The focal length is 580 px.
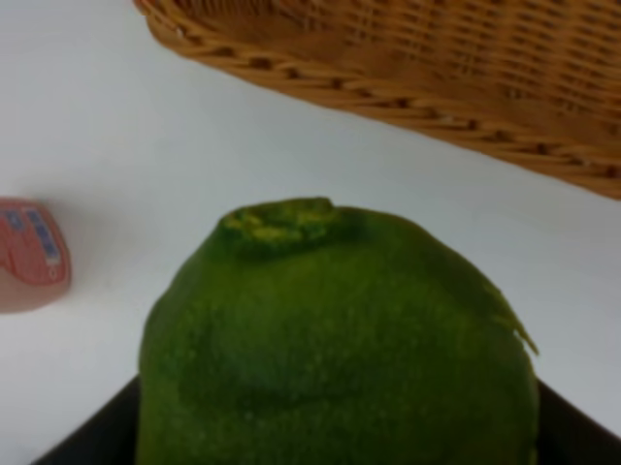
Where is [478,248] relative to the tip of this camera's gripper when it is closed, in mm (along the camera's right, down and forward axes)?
(78, -25, 165)

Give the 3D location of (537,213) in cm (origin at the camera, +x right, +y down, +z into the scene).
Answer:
(11.0, -1.1, 28.3)

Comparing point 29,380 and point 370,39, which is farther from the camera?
point 29,380

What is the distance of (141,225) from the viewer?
0.295 m

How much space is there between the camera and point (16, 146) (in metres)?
0.298

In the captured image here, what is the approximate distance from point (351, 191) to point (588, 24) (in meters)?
0.127

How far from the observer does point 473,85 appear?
26.0 centimetres

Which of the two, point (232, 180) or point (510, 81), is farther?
point (232, 180)

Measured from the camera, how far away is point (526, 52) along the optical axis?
0.259m

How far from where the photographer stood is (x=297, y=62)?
215 mm

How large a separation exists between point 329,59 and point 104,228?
0.143m

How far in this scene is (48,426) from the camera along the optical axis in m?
0.092

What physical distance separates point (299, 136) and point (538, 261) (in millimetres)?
131

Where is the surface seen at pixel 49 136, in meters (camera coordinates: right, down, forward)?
(-0.131, -0.051, 0.297)

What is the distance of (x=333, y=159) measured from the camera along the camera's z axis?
28.9cm

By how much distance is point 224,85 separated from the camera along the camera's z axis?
0.291 m

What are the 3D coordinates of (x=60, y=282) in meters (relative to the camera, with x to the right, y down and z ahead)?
(-0.119, 0.022, 0.283)

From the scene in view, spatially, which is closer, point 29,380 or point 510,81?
point 510,81

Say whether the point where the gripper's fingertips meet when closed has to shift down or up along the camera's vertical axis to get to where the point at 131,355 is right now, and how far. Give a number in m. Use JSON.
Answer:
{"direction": "down", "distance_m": 0.029}

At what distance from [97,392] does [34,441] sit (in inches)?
0.82

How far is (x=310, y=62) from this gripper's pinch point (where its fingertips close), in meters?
0.135

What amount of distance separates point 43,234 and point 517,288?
229mm

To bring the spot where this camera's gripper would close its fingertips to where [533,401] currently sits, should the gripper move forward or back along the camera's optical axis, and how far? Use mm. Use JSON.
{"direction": "back", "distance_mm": 28}

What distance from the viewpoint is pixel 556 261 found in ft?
0.928

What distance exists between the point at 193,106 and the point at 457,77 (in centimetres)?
12.7
